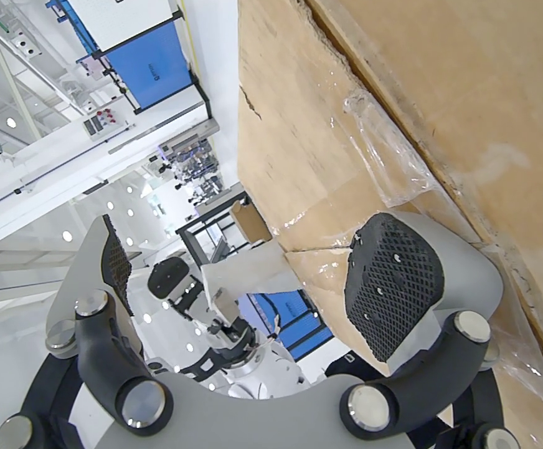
The camera sees the spot at pixel x=270, y=360 at a depth of 441 mm.
Looking at the spot at pixel x=269, y=375 and the spot at pixel x=152, y=35, the one further back is the spot at pixel x=152, y=35.
Looking at the spot at pixel x=113, y=47 and the spot at pixel x=224, y=342, the one further back is the spot at pixel x=113, y=47.
Along the camera's viewing axis, the spot at pixel x=122, y=41 is 3145 mm out.
